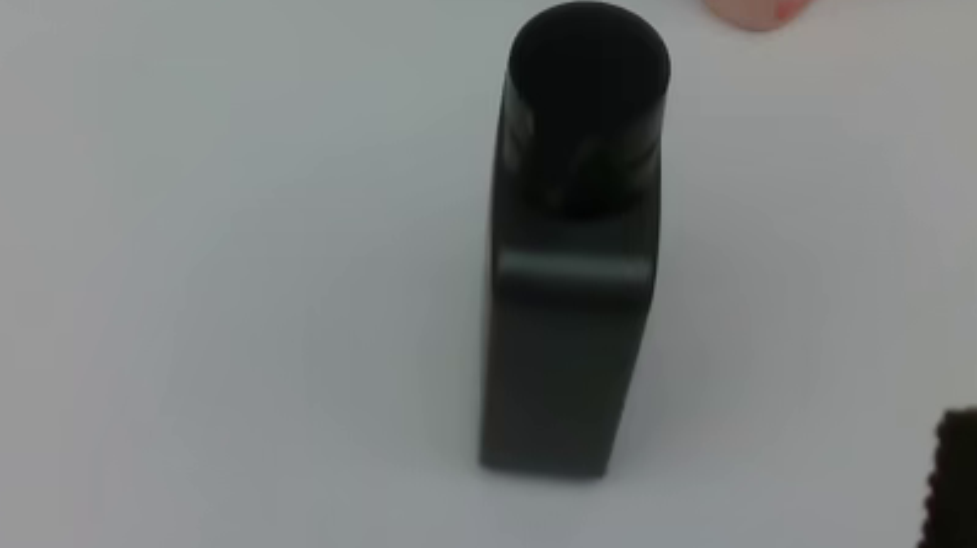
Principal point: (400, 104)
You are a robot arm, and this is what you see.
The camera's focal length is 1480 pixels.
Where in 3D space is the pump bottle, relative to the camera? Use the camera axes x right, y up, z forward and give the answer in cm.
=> 3.5, -2.8, 29.4
